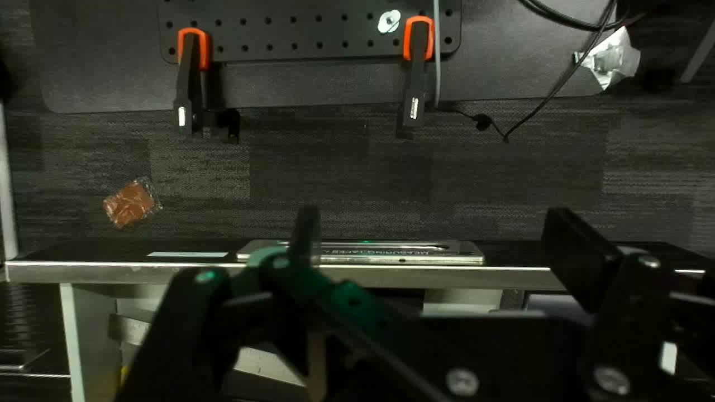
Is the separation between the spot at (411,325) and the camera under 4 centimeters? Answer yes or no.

No.

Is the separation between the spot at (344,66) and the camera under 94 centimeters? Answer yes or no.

Yes.

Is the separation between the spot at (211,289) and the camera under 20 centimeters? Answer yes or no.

Yes.

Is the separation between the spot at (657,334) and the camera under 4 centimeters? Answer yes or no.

No.

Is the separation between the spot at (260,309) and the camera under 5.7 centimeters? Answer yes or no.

No.

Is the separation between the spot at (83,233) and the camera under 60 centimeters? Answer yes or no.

No.

